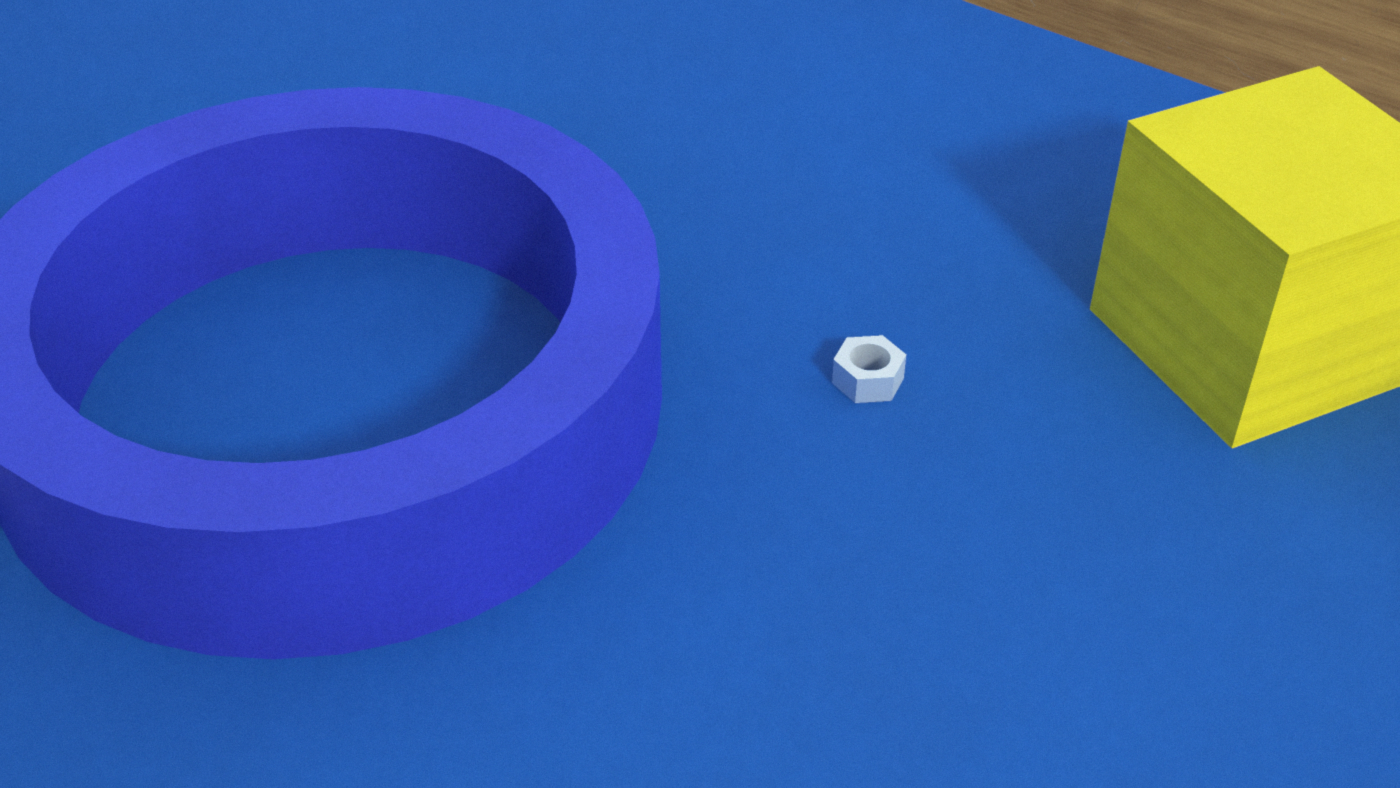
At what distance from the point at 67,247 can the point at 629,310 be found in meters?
0.084

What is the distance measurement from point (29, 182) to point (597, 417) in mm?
136

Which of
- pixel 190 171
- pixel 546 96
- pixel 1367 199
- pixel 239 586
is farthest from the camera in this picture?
pixel 546 96

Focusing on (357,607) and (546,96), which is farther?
(546,96)

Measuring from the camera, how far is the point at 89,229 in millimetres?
249

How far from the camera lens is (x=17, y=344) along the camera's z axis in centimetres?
22.6

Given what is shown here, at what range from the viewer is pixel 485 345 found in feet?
0.862

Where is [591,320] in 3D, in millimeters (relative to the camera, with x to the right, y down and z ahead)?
(-15, -10, 230)

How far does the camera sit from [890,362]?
252 millimetres

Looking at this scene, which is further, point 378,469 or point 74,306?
point 74,306

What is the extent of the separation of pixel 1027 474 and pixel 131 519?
0.123 metres

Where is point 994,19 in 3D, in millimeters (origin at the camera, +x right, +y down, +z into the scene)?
(60, -76, 338)

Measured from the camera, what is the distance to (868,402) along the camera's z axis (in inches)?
9.96

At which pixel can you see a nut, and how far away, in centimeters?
[868,358], 25.7 centimeters

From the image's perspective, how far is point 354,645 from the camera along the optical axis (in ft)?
0.710

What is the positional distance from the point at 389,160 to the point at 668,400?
61mm

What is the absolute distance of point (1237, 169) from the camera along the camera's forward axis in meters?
0.236

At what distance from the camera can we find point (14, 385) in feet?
0.720
